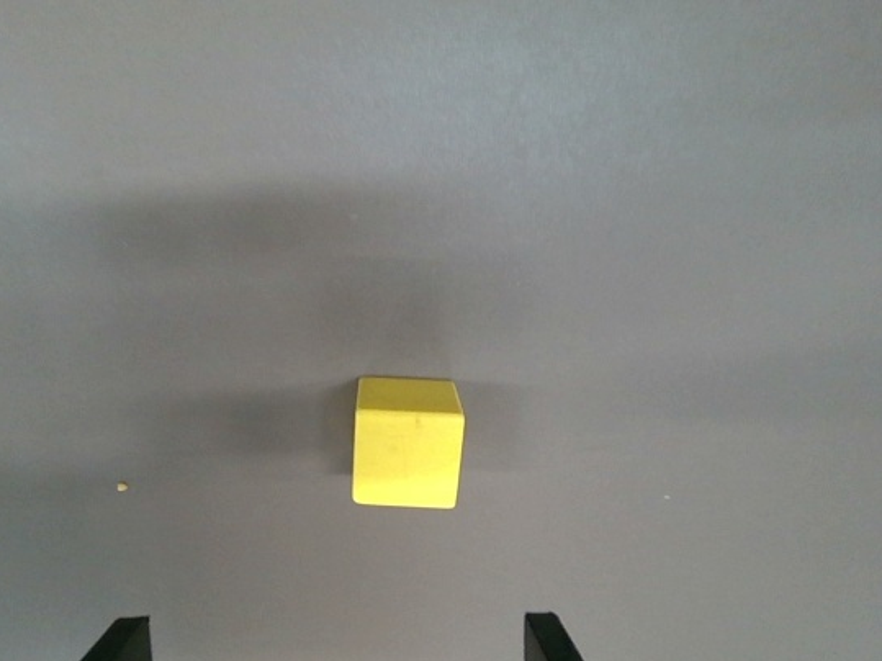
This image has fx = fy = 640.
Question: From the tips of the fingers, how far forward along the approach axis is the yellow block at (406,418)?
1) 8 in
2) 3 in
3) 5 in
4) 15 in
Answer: 3

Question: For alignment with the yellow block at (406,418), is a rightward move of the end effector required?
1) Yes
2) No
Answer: 1

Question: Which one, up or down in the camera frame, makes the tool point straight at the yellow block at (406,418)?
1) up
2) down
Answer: 1

